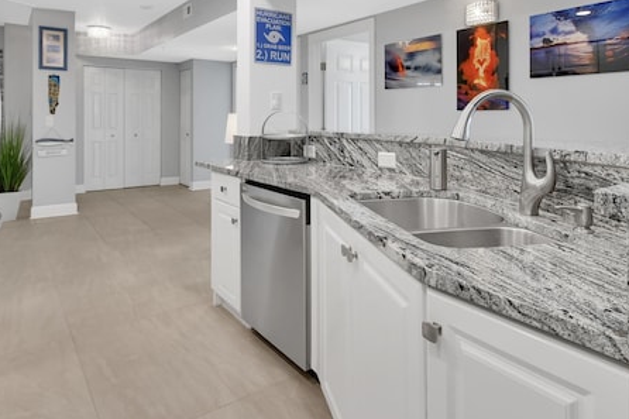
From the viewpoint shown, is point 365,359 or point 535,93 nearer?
point 365,359

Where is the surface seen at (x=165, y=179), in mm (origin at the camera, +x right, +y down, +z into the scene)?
(-2674, -539, 8655)

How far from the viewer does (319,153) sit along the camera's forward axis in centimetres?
316

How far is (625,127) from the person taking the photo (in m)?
3.29

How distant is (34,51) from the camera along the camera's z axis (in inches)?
218

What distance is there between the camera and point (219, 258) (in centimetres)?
288

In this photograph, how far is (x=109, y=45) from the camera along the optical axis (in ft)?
24.0

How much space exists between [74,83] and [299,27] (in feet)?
9.34

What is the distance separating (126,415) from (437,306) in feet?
4.83

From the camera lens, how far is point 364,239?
1.37 metres

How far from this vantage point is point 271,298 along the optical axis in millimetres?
2311

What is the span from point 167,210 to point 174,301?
3.26 m

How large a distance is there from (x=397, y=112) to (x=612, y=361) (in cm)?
468

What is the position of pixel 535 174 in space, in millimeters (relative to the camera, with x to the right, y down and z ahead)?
(685, -111, 1509)

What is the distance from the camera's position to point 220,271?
2869mm

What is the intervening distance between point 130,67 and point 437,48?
221 inches

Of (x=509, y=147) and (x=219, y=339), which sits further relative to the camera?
(x=219, y=339)

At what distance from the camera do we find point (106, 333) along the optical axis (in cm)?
260

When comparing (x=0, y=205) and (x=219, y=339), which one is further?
(x=0, y=205)

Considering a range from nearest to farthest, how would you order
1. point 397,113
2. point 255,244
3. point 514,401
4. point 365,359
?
1. point 514,401
2. point 365,359
3. point 255,244
4. point 397,113

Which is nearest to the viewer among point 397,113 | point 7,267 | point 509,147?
point 509,147

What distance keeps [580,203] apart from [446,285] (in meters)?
0.73

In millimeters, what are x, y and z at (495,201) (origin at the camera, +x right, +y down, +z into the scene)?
(626, -31, 1684)
